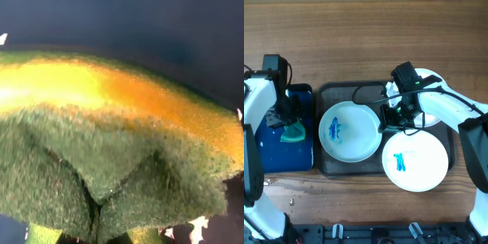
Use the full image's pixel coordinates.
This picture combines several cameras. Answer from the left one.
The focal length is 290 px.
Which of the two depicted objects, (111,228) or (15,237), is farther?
(15,237)

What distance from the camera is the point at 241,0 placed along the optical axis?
83mm

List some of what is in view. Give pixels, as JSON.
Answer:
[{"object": "rough green-and-yellow sponge", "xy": [96, 149]}]

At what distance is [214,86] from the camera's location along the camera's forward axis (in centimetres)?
9.3

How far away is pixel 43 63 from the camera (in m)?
0.084

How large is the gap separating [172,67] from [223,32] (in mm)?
17

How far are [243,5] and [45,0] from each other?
54mm

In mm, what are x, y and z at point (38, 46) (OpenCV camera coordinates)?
(-24, -22, 84)

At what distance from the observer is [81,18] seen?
8.1 cm

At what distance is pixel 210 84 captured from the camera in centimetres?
9.3

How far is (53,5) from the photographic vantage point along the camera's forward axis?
3.13 inches

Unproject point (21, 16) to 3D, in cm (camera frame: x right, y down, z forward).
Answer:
(-2.8, -2.9, 8.0)

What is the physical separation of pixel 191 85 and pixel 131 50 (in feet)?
0.071

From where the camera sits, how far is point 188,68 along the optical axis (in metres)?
0.090

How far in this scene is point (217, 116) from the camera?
0.094m

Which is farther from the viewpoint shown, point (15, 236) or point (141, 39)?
point (15, 236)

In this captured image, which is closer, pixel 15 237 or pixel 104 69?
pixel 104 69
